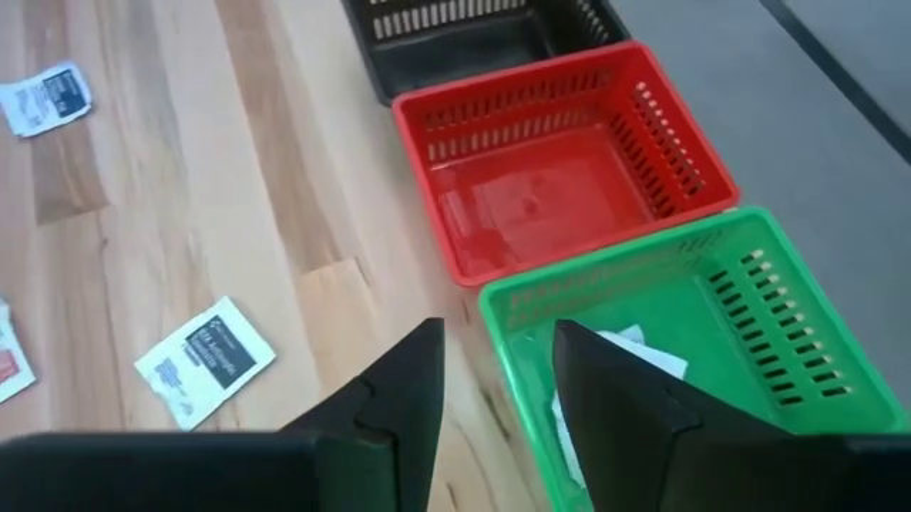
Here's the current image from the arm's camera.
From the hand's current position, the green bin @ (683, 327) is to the right.
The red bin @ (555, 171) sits 20.8 cm from the gripper's fingertips.
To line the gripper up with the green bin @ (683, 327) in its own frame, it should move 11.6 cm to the right and 7.2 cm down.
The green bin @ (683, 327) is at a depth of 25.8 cm.
